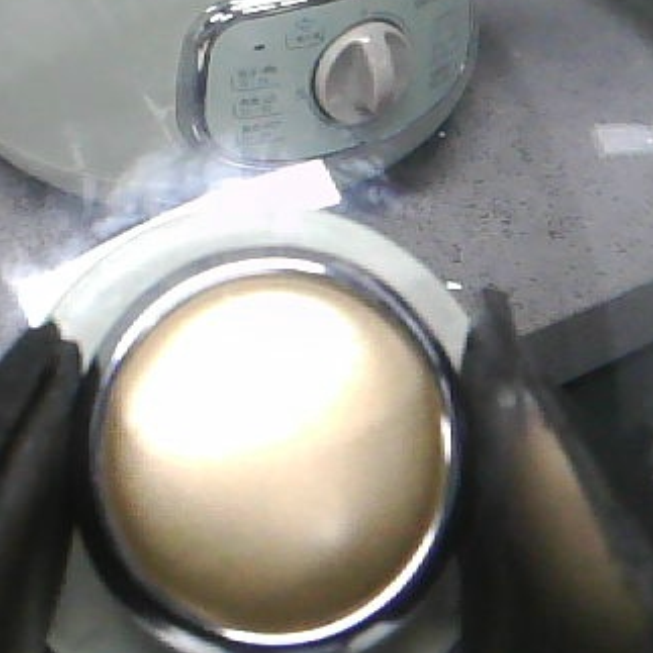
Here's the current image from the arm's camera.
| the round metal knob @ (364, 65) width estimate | 4 centimeters |
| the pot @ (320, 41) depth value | 35 centimeters |
